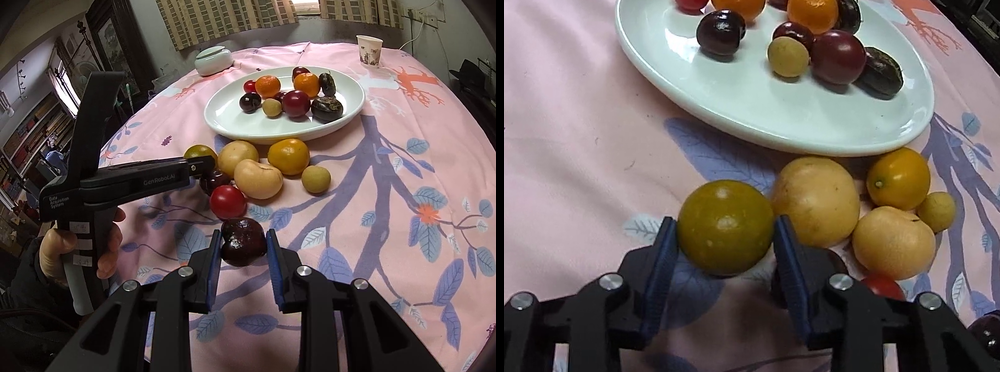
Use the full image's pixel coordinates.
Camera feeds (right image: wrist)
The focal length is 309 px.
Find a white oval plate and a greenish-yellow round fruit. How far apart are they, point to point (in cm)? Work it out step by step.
White oval plate: pixel (725, 99), depth: about 18.7 cm
Greenish-yellow round fruit: pixel (726, 227), depth: about 10.7 cm
Difference across the image: about 5.8 cm
Depth difference = 18.7 - 10.7 = 8.0 cm
Straight-line distance = sqrt(difference across the image^2 + depth difference^2) = sqrt(5.8^2 + 8.0^2) = 9.9 cm
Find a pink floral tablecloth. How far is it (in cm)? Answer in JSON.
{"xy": [525, 89], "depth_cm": 17.0}
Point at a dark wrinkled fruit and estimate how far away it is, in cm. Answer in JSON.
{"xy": [881, 72], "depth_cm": 20.7}
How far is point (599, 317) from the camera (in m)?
0.063
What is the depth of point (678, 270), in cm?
12.4
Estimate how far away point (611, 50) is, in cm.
20.6
